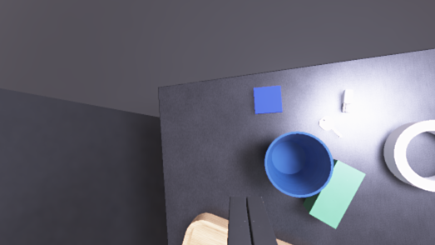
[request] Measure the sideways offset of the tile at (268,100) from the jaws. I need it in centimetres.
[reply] 6.8 centimetres right
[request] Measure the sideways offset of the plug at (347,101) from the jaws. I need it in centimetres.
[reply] 19.5 centimetres right
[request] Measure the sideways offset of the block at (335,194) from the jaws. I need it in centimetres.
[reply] 15.9 centimetres right
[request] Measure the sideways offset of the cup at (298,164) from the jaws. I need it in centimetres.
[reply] 12.0 centimetres right
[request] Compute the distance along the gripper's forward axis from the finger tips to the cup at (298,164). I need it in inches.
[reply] 8.1 inches
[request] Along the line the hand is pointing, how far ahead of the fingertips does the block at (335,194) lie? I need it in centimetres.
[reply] 15.3 centimetres
